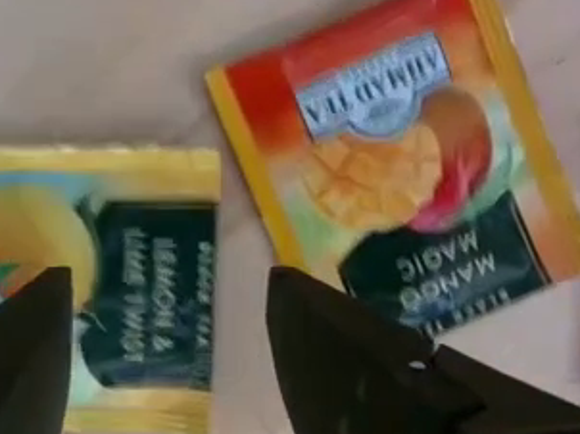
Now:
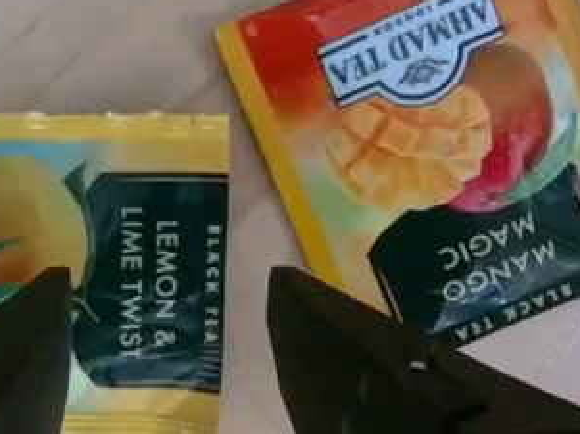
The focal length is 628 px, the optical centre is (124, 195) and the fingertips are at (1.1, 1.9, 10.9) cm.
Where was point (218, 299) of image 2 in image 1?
[209, 309]
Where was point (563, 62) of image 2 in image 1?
[501, 102]
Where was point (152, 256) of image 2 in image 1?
[153, 273]
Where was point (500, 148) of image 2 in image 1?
[448, 177]
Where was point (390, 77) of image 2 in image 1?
[356, 117]
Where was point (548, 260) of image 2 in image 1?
[488, 270]
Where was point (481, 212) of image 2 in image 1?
[433, 231]
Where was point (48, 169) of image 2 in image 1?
[60, 198]
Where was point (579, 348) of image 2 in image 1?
[514, 344]
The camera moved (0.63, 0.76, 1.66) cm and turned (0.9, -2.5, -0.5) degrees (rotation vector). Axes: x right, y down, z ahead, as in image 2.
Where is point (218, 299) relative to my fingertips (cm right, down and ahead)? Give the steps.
Match in image 1: (209, 309)
Lens distortion: small
With the camera's turn undone = (209, 309) rotated by (-0.9, 2.5, 0.5) degrees = (236, 321)
Parallax in y = 321 - 299 = 22 px
Pixels from centre = 321 - 195 = 126 px
Depth = (focal length * move down - pixels from centre * move ahead) / parallax = (628 * 0.76 - 126 * 1.66) / 22 = (477.28 - 209.16) / 22 = 268.12 / 22 = 12.2 cm
Right of the camera = (x - centre x) * depth / focal length = (218 - 124) * 12.2 / 628 = 1.8 cm
Down from the camera = (y - centre y) * depth / focal length = (299 - 195) * 12.2 / 628 = 2.0 cm
From the fingertips = (right, down, depth) - fingertips = (1.8, 2.0, 12.2) - (1.1, 1.9, 10.9) = (0.7, 0.1, 1.3) cm
If I closed now, would that point be between the fingertips? maybe
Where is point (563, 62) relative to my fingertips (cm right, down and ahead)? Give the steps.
Match in image 1: (501, 102)
Lens distortion: small
With the camera's turn undone = (501, 102) rotated by (-0.9, 2.5, 0.5) degrees = (539, 113)
Parallax in y = 113 - 62 = 51 px
Pixels from centre = 113 - 195 = -82 px
Depth = (focal length * move down - pixels from centre * move ahead) / parallax = (628 * 0.76 - (-82) * 1.66) / 51 = (477.28 - (-136.12)) / 51 = 613.4 / 51 = 12.0 cm
Right of the camera = (x - centre x) * depth / focal length = (563 - 124) * 12.0 / 628 = 8.4 cm
Down from the camera = (y - centre y) * depth / focal length = (62 - 195) * 12.0 / 628 = -2.5 cm
From the fingertips = (right, down, depth) - fingertips = (8.4, -2.5, 12.0) - (1.1, 1.9, 10.9) = (7.3, -4.4, 1.1) cm
If I closed now, would that point be between the fingertips? no
